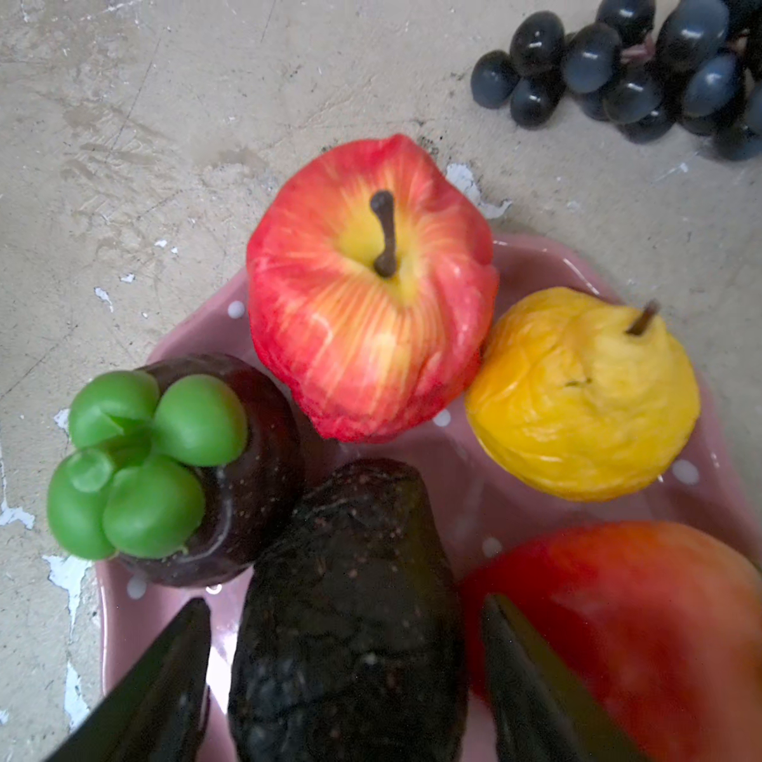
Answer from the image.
Operator: Ignoring left-right and up-down, how far ahead of the fingers along the tool axis is the pink dotted fruit bowl at (x=525, y=260)? Reply in plain English.
Robot: Approximately 8.3 cm.
Operator: What tool-frame translation puts the tip on the yellow lemon at (x=583, y=396)? Reply in plain English.
Robot: 5.3 cm to the right, 4.2 cm up and 2.2 cm forward.
Operator: In the direction the gripper is pointing, how far off is the red apple at (x=367, y=291)? Reply in plain English.
Robot: About 2.4 cm along the axis.
Operator: sideways + vertical offset from gripper axis to the red apple at (x=367, y=291)
Reply in plain English.
Robot: 0.5 cm to the right and 6.4 cm up to line up with the red apple at (x=367, y=291).
Operator: How far from the tips of my gripper is the red fruit at (x=645, y=626)? Reply in plain English.
Robot: I'd put it at 6.3 cm.
Operator: Determine how far the end effector tips are from the dark avocado at (x=348, y=660). Reply in plain English.
Robot: I estimate 1.1 cm.
Operator: What left/right and up/down correction puts the pink dotted fruit bowl at (x=525, y=260) dead ahead of the jaws? Reply in plain English.
Robot: 6.0 cm to the right and 5.8 cm up should do it.
